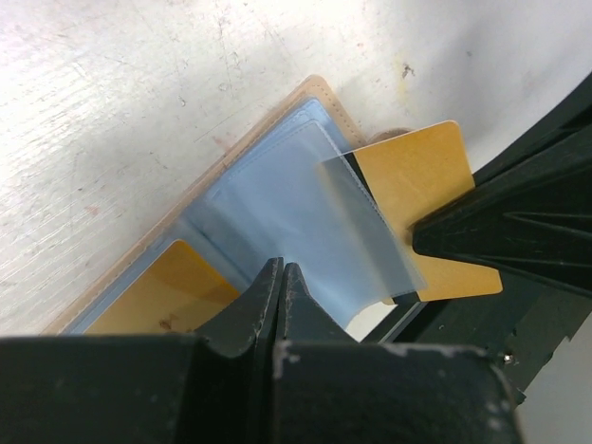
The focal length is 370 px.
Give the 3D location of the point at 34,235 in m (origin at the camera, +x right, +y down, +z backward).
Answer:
(-0.087, 0.005, -0.123)

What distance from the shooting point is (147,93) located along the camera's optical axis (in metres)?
0.133

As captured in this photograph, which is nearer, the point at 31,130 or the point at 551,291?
the point at 31,130

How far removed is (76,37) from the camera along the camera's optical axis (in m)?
0.120

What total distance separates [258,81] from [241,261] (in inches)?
2.89

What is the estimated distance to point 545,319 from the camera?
282mm

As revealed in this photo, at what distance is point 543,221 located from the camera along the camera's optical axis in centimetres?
12.2

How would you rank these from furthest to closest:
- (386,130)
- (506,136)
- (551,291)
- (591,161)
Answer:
(551,291) → (506,136) → (386,130) → (591,161)

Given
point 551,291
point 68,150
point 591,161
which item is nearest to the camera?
point 591,161

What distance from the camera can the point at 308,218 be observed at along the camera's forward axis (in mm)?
155

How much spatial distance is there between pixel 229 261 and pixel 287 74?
0.267 feet

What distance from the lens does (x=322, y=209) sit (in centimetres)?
15.5

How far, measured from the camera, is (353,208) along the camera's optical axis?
0.152m

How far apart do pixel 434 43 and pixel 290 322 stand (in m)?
0.171

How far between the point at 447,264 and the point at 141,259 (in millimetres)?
122

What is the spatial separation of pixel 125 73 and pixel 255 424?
0.120m

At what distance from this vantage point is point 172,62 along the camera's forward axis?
0.442ft

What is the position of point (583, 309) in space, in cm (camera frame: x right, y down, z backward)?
(24.3, 7.4, -31.1)

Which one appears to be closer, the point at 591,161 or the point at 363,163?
the point at 591,161

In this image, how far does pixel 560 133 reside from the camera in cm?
11.6

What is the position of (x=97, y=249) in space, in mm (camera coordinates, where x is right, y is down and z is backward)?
(-71, 10, -133)

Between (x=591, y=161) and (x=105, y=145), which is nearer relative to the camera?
(x=591, y=161)

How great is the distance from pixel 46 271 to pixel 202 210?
0.057m
